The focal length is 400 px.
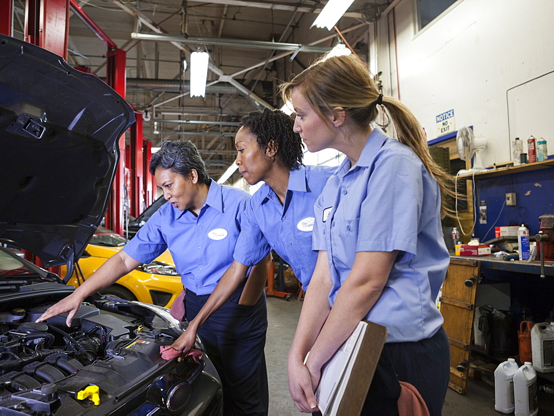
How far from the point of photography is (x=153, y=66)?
9.24 metres

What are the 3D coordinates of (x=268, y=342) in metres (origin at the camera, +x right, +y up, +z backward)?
(-0.09, -1.36, -4.03)

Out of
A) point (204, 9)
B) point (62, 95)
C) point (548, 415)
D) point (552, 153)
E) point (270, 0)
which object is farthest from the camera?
point (204, 9)

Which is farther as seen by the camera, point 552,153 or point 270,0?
point 270,0

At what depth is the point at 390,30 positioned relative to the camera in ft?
17.6

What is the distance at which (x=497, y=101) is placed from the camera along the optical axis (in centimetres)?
374

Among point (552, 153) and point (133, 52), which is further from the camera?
point (133, 52)

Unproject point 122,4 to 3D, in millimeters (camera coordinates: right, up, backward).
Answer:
(-2126, 2796, -5439)

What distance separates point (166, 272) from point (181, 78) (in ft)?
19.0

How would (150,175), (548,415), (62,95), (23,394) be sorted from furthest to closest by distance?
(150,175)
(548,415)
(62,95)
(23,394)

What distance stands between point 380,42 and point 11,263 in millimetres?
5149

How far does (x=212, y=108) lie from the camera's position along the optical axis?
34.4 feet

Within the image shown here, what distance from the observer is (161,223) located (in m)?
2.00

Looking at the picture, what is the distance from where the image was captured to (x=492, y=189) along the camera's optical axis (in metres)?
3.80

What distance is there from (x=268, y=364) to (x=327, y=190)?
9.03 ft

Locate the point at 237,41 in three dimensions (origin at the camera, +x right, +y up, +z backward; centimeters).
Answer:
(-59, 245, -584)

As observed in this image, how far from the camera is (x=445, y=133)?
4.46 m

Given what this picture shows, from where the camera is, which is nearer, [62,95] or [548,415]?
[62,95]

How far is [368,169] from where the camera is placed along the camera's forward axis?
0.90 meters

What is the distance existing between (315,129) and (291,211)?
0.57 m

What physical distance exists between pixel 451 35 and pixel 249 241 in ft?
12.5

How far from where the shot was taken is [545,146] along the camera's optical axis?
3102 millimetres

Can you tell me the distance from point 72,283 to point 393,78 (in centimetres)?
462
